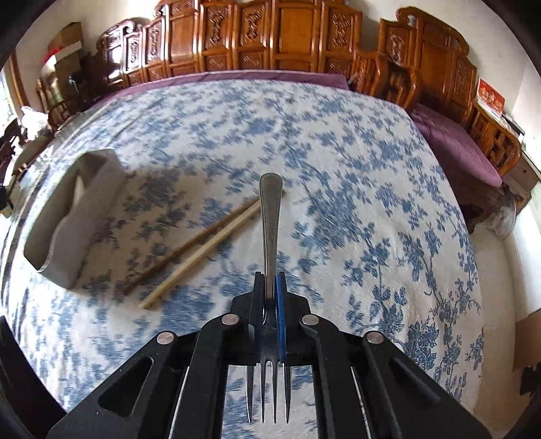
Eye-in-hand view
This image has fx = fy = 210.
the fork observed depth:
13.8 cm
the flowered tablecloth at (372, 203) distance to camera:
23.1 cm
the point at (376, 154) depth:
28.8 cm
